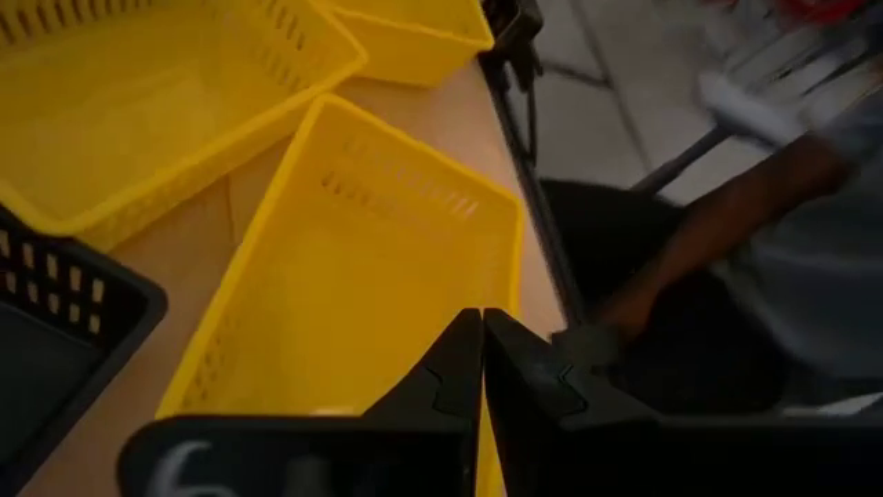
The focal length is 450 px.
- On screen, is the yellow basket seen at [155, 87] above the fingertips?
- Yes
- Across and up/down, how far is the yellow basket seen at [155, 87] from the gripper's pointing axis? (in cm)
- Left: 15.7 cm / up: 5.8 cm
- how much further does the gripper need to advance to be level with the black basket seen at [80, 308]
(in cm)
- Around 4.1 cm
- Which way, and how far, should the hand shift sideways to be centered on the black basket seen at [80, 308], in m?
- Left: 0.137 m
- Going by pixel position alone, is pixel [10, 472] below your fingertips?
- Yes
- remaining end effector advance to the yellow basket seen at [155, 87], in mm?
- Around 142 mm
